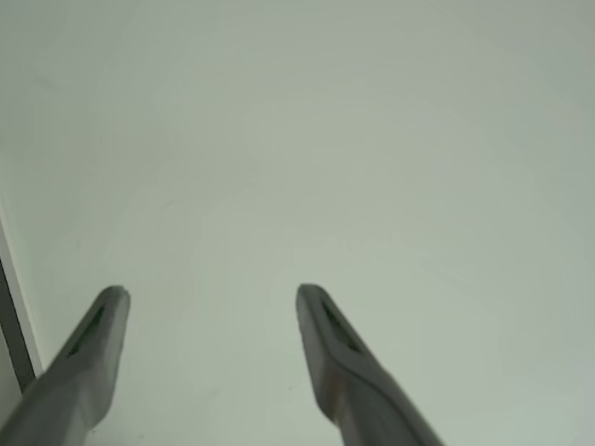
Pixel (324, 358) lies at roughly 8.6 cm from the camera.
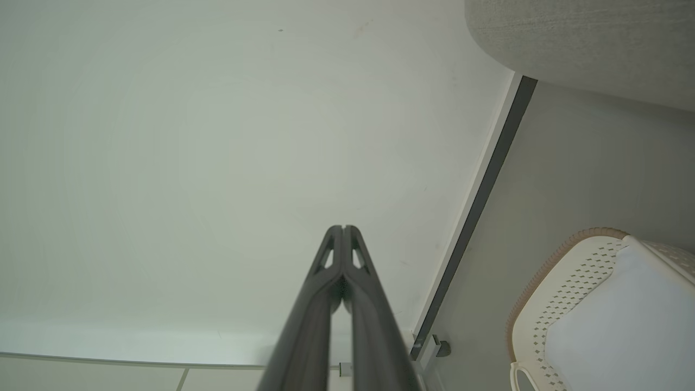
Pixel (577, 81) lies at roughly 25.1 cm from the camera.
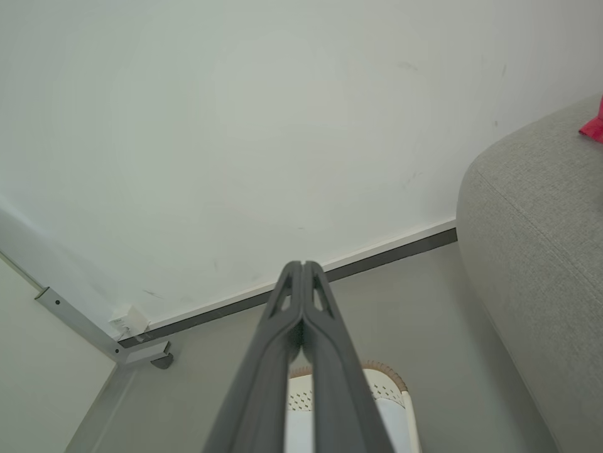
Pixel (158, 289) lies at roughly 94.8 cm from the camera.
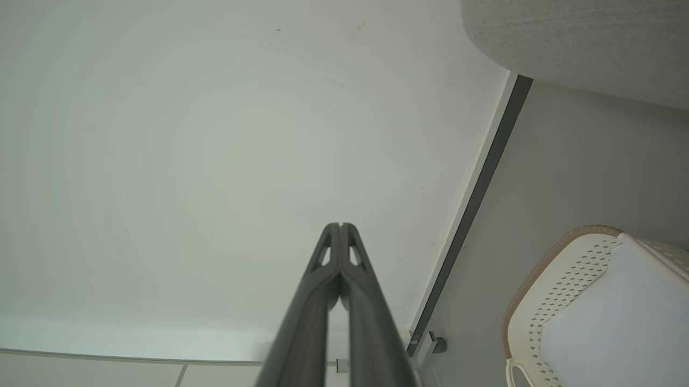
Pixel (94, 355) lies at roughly 84.6 cm from the camera.
